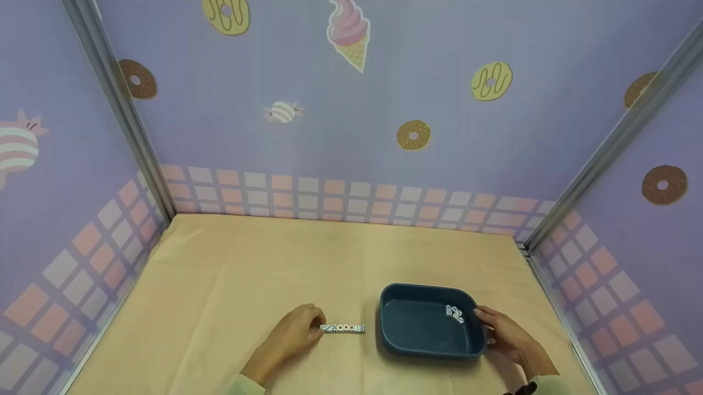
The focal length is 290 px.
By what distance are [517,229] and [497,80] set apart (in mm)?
544

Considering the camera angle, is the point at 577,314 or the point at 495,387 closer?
the point at 495,387

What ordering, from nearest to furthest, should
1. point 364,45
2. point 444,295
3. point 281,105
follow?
1. point 364,45
2. point 281,105
3. point 444,295

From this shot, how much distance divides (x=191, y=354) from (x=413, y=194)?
0.692m

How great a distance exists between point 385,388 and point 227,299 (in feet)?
1.413

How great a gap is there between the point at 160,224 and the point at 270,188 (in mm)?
360

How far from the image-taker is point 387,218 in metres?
0.948

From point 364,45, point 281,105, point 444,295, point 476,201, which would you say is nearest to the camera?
point 364,45

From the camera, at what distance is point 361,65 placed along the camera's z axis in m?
0.639

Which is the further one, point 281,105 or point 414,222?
point 414,222

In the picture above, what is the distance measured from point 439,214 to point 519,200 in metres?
0.250

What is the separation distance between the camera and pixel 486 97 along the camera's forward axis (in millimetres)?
687

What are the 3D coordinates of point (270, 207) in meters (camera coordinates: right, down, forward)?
(-0.269, 0.015, 0.921)

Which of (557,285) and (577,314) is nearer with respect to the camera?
(577,314)

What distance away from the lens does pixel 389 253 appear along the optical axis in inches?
34.80

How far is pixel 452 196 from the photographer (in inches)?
34.94

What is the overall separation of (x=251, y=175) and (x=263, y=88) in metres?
0.246

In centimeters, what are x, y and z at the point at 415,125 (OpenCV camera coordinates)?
(15.7, -19.8, 73.6)

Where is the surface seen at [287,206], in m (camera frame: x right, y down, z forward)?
(-0.215, 0.011, 0.919)

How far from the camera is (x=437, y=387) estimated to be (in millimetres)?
633

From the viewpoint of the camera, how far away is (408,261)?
34.15 inches

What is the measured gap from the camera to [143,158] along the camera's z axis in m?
0.761

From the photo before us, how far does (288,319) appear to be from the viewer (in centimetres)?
61.8
